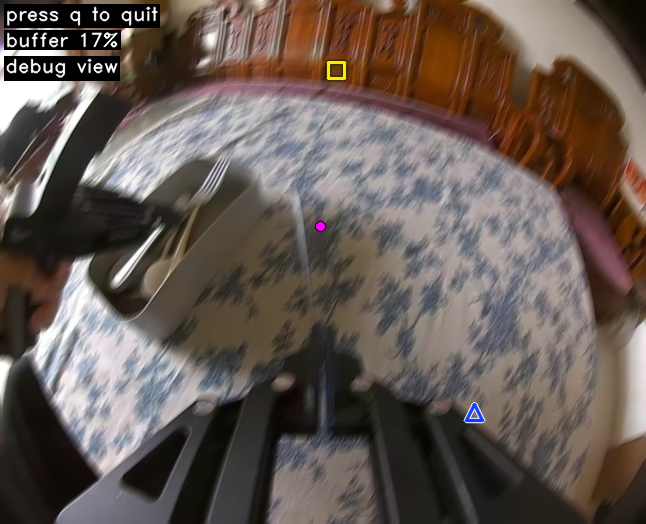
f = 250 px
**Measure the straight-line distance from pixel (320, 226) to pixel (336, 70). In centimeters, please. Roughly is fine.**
114

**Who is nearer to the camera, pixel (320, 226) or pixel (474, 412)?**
pixel (474, 412)

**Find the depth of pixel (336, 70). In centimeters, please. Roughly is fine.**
92

